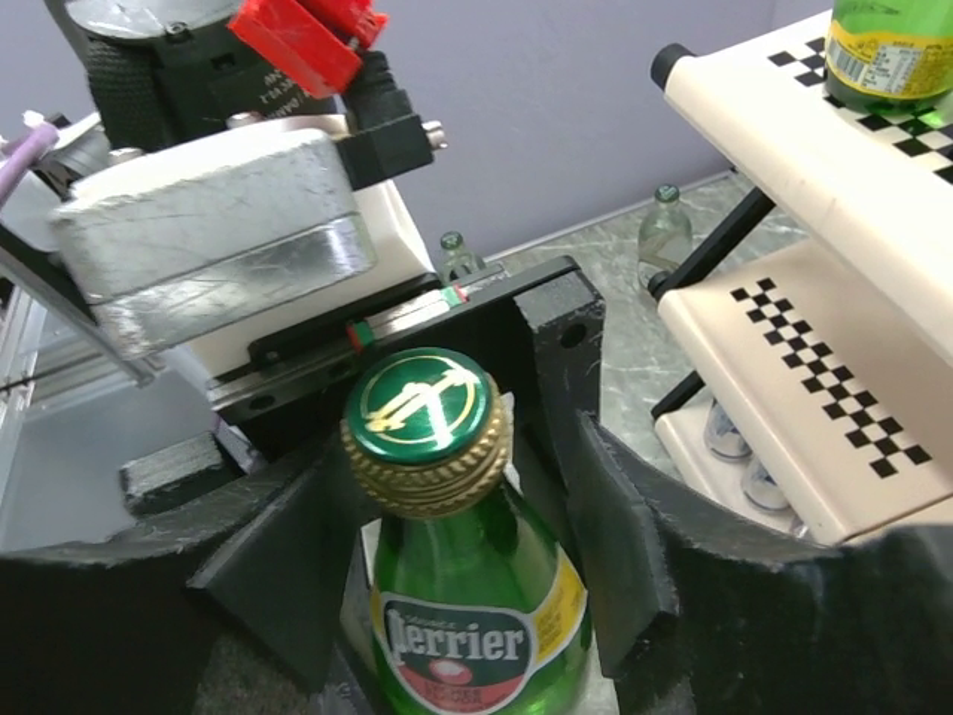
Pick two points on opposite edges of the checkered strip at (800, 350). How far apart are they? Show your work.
Real size ≈ 17.5 cm
Opposite edges: (743, 287), (901, 462)
Size in pixels = √((901 - 743)² + (462 - 287)²) = 236 px
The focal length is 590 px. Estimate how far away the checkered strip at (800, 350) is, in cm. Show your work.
Depth = focal length · real size / size in pixels = 590 · 17.5 / 236 = 43.8 cm
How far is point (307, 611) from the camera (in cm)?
10.2
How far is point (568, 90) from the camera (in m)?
0.775
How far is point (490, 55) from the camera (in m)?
0.712
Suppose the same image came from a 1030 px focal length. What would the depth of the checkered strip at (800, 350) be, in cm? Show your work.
Depth = focal length · real size / size in pixels = 1030 · 17.5 / 236 = 76.4 cm
